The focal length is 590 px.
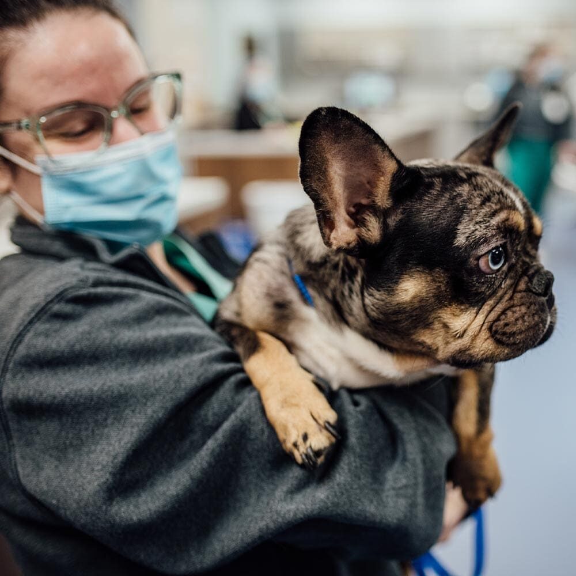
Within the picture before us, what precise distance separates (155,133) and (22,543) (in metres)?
0.89

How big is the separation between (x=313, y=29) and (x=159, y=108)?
34.8 ft

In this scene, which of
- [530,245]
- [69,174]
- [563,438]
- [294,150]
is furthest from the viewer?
[294,150]

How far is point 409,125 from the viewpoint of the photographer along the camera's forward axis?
24.2 ft

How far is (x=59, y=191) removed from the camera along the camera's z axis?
1.24 m

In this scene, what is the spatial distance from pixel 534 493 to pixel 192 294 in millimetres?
2033

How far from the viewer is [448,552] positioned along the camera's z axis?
2.38 m

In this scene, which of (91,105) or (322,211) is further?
(91,105)

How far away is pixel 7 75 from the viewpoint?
114cm

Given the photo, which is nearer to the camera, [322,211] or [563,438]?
[322,211]

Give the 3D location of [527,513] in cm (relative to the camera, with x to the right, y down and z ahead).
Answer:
(103, 97, 253)

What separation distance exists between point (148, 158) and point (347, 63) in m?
10.6

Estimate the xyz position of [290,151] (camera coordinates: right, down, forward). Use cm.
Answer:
(2, -131, 564)

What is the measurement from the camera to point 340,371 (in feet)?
3.61

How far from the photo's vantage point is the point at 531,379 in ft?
12.1

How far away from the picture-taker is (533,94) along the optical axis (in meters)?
6.06

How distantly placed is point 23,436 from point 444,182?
78 centimetres

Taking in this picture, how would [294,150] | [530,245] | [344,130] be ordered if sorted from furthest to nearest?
[294,150] > [530,245] > [344,130]

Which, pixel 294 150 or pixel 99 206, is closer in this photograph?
pixel 99 206

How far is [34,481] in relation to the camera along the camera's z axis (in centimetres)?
87

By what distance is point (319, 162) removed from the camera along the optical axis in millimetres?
868

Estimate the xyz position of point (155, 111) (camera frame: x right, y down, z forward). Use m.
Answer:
(-0.32, -0.43, 1.42)

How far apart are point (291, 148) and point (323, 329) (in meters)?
4.77
